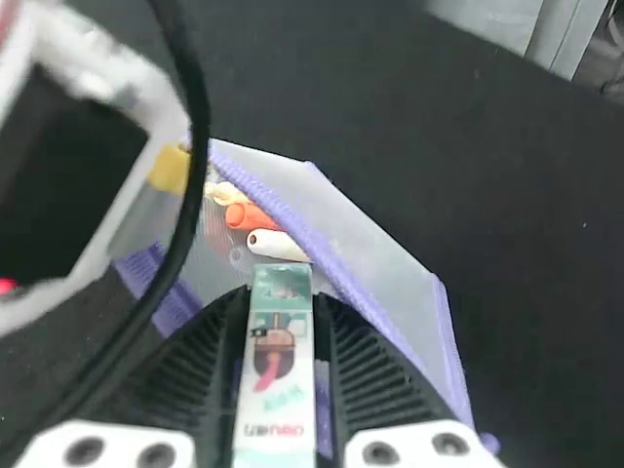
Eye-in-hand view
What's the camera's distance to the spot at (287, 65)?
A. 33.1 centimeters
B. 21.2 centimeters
A

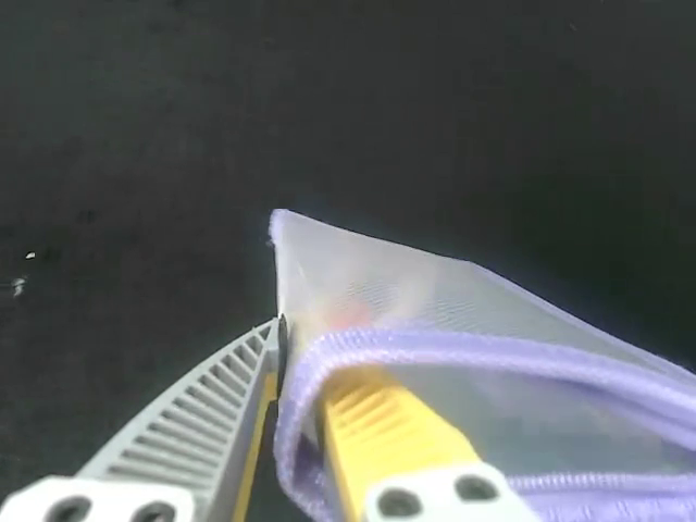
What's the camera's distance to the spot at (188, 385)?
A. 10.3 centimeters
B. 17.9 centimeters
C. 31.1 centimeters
A

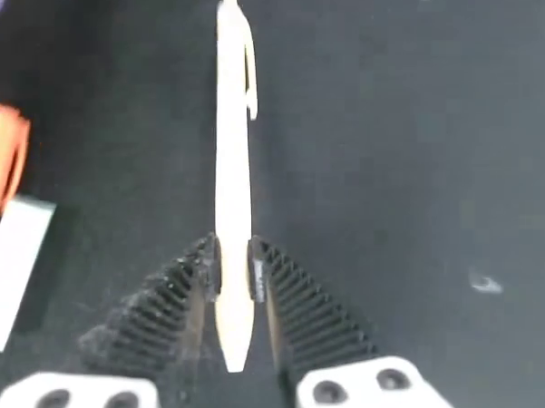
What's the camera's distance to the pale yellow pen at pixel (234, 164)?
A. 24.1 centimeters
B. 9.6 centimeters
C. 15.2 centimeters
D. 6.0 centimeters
C

